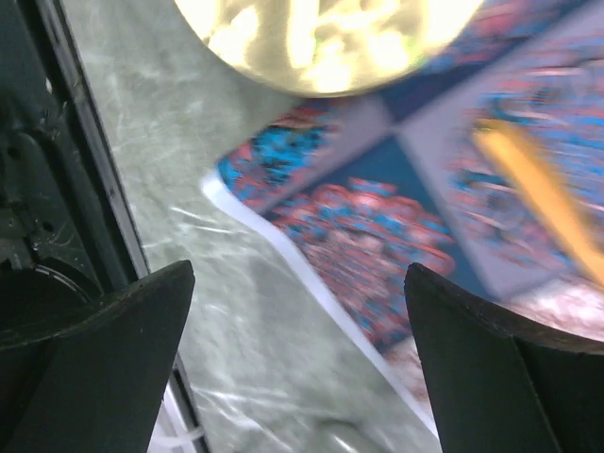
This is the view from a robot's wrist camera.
- How far is the spot at pixel 125,41 from the spot at pixel 378,182? Give it in cm. Just the number.
= 13
- Please tell me the depth of the spot at pixel 125,41 as seen from the camera. Give it in cm. Just the number.
= 16
- Estimate the distance from the camera to the spot at pixel 317,388. Give it in cm. Just the number.
= 25
- Length of the straight line joining the spot at pixel 109,337 and the spot at pixel 276,302? Give it in cm. Just the number.
= 13
- depth of the spot at pixel 89,80 relative to the spot at pixel 109,337, how much more
Give it in cm. Just the number.
= 8
- How far away does the spot at pixel 378,182 sit from the point where this was shot? Give it in cm. Just the number.
= 18
